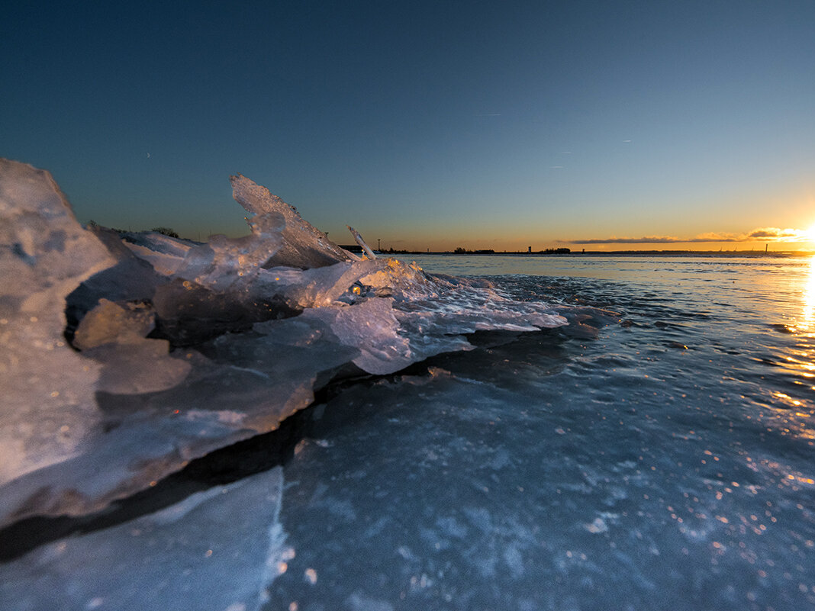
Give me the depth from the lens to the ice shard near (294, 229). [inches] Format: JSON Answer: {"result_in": 39.1}
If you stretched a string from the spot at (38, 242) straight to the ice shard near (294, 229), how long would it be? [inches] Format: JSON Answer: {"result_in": 19.5}
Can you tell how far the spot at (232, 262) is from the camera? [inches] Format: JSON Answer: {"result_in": 26.2}
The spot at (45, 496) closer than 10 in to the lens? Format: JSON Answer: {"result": false}
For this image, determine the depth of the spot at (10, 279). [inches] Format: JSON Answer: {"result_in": 20.2}
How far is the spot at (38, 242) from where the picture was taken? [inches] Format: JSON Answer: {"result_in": 20.9}
